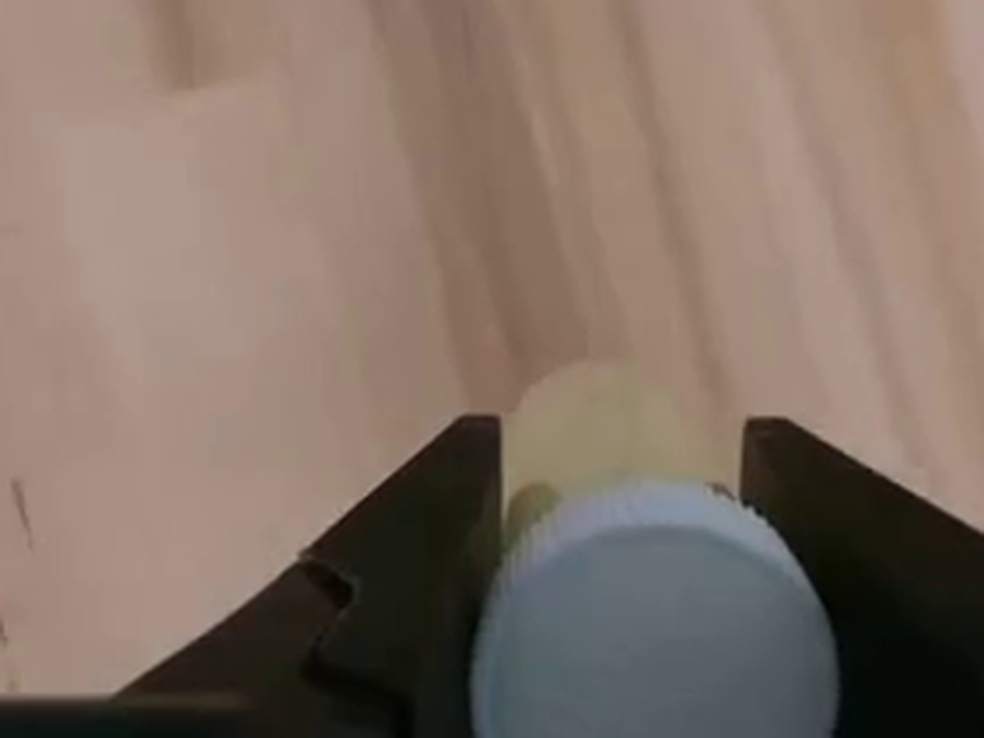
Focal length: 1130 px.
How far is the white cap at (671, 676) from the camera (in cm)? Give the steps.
Actual size ≈ 2.5 cm
Endpoints: (474, 676), (835, 676)
Size in pixels = 835 - 474 = 361 px
Depth = focal length · actual size / size in pixels = 1130 · 2.5 / 361 = 7.8 cm
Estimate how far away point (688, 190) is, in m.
0.240
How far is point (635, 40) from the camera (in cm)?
24.0
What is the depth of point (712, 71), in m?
0.241
